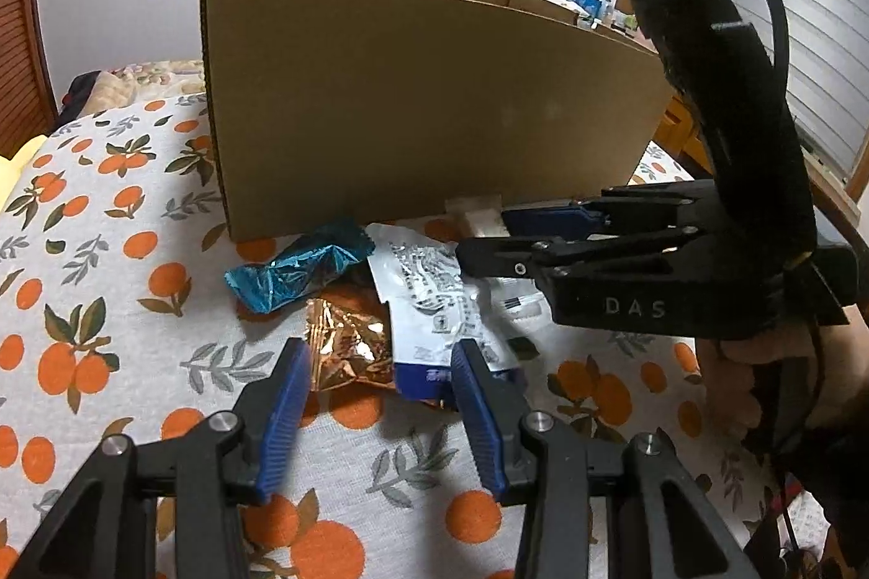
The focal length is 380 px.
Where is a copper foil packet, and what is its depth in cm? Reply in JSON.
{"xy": [352, 350], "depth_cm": 13.3}
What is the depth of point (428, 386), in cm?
12.6
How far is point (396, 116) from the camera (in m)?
0.160
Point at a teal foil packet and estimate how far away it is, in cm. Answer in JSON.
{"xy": [299, 266], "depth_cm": 15.8}
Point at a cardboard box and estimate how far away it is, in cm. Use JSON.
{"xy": [423, 98], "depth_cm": 15.7}
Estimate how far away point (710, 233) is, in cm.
9.9
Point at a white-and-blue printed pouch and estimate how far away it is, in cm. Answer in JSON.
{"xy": [436, 316], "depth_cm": 14.5}
